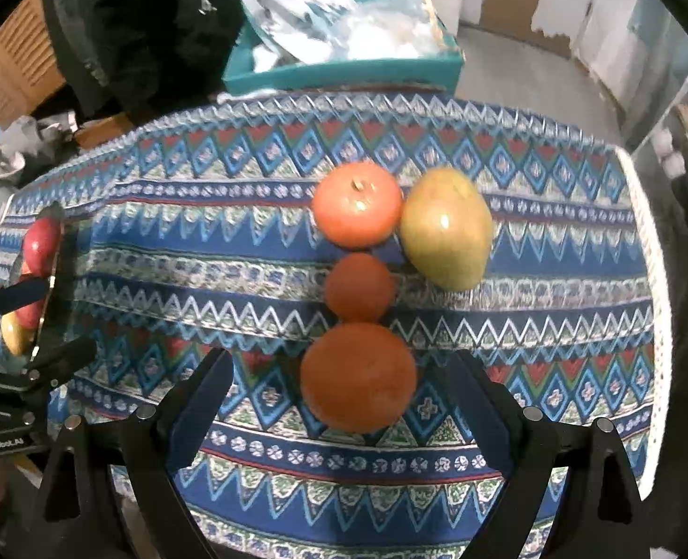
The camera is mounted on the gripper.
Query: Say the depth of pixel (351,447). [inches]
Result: Maybe 6.7 inches.
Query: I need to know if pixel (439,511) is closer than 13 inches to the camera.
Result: yes
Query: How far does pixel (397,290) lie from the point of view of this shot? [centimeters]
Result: Somewhere near 21.0 centimeters.
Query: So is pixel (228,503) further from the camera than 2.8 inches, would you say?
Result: yes
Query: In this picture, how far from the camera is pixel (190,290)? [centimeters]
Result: About 21.5 centimeters.
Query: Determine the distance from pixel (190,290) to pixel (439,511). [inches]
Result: 9.9 inches or so.
